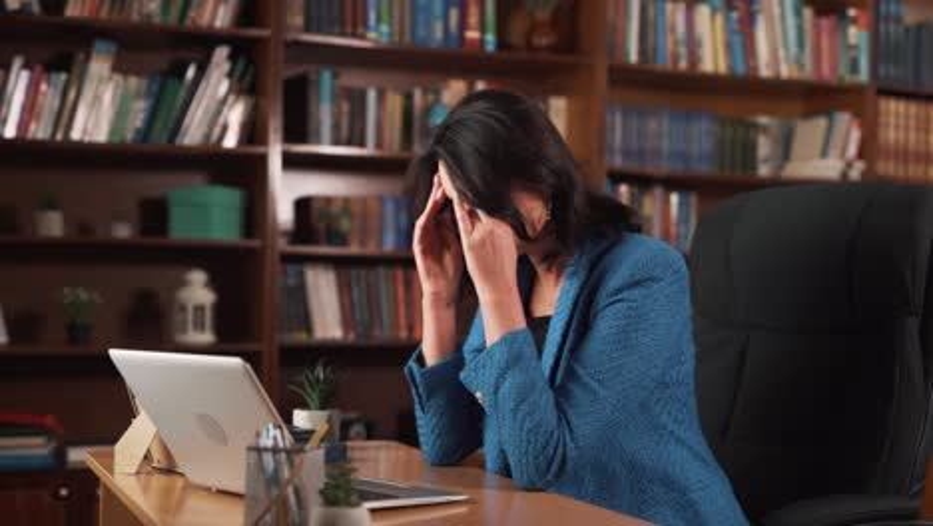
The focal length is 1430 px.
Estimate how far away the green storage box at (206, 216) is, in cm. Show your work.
Edge pixels: (167, 212), (245, 212)
Physical span ≈ 21.6 cm
Apparent span = 245 - 167 = 78 px
Distance = focal length * physical span / apparent span = 1430 * 21.6 / 78 = 396.0 cm
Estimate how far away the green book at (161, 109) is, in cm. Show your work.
Edge pixels: (173, 75), (153, 142)
Physical span ≈ 19.3 cm
Apparent span = sqrt((173 - 153)^2 + (142 - 75)^2) = 70 px
Distance = focal length * physical span / apparent span = 1430 * 19.3 / 70 = 394.3 cm
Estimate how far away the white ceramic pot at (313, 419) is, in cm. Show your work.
Edge pixels: (291, 416), (327, 418)
Physical span ≈ 4.8 cm
Apparent span = sqrt((327 - 291)^2 + (418 - 416)^2) = 36 px
Distance = focal length * physical span / apparent span = 1430 * 4.8 / 36 = 190.7 cm
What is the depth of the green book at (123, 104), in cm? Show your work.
Edge pixels: (131, 75), (115, 142)
Physical span ≈ 18.9 cm
Apparent span = sqrt((131 - 115)^2 + (142 - 75)^2) = 69 px
Distance = focal length * physical span / apparent span = 1430 * 18.9 / 69 = 391.7 cm
